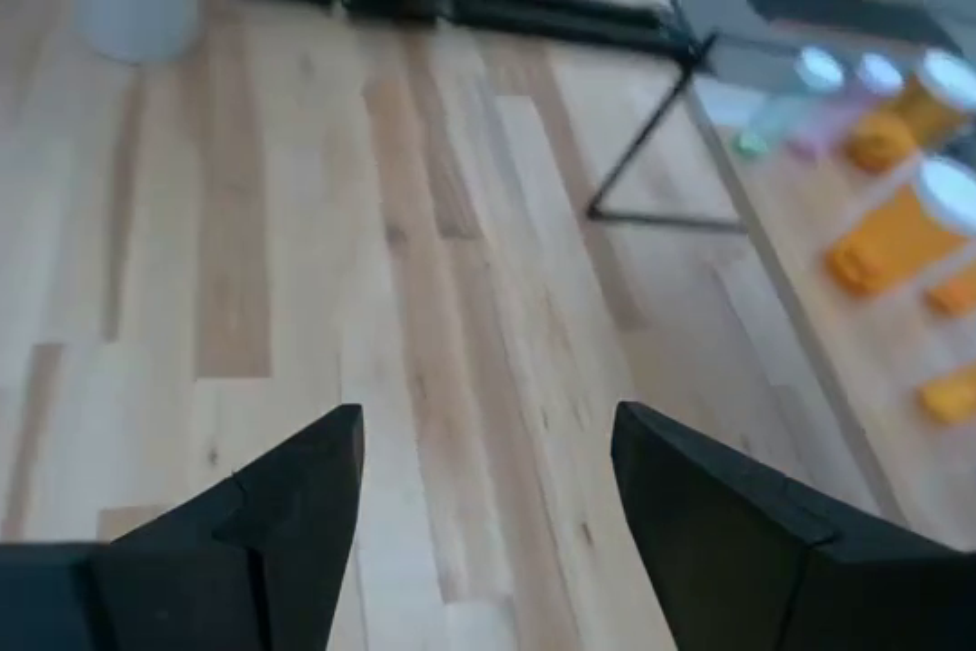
Input: How far to the side of the end effector does the orange bottle at [960, 396] lie, in cm? A rough figure will do. Use a full sentence.
Output: The side-to-side move that centers the gripper on the orange bottle at [960, 396] is 25 cm right.
Input: What's the fingertip-to-target distance if the target is the small pink bottle at [875, 84], in cm? A rough figure will do. Use a full sentence.
Output: The gap from the gripper tips to the small pink bottle at [875, 84] is around 38 cm.
Input: In the approach direction, what's the distance between the fingertips and the orange bottle at [960, 396], in cm? A rough figure will do. Use a full sentence.
Output: To be level with the orange bottle at [960, 396], the gripper must still advance 16 cm.
